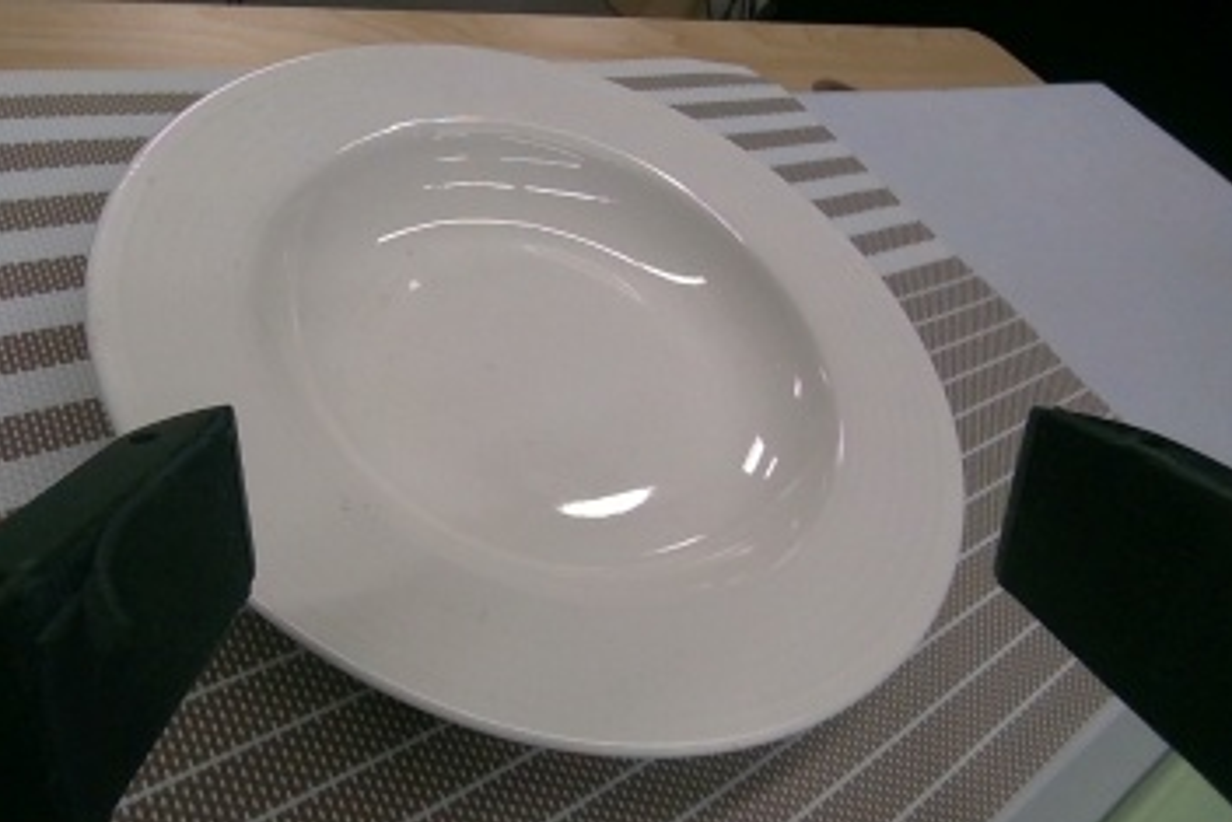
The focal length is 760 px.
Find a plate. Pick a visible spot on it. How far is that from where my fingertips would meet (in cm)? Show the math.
Where the fingertips would meet: at (606, 470), depth: about 11.4 cm
Plate: at (551, 341), depth: about 21.6 cm
Ahead = object depth - fingertip depth = 21.6 - 11.4 = 10.2 cm
Right of the fingertips: about -0.7 cm
Down from the fingertips: about -3.0 cm
Straight-line distance = sqrt(ahead^2 + right^2 + down^2) = sqrt(10.2^2 + (-0.7)^2 + (-3.0)^2) = 10.7 cm
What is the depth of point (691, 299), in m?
0.239
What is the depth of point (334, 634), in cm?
12.2
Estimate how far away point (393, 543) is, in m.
0.145
